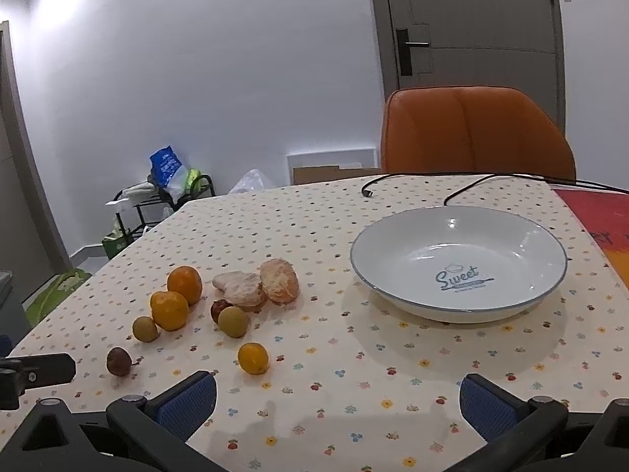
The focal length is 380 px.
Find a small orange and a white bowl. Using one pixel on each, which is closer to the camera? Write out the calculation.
Small orange: pixel (170, 307), depth ~ 35.0 cm
White bowl: pixel (454, 263), depth ~ 39.1 cm
Comparison: 35.0 < 39.1
Answer: small orange
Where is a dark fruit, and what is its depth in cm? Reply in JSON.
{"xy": [119, 362], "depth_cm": 30.3}
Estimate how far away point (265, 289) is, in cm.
36.5
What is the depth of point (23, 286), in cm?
211.6
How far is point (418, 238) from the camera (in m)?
0.425
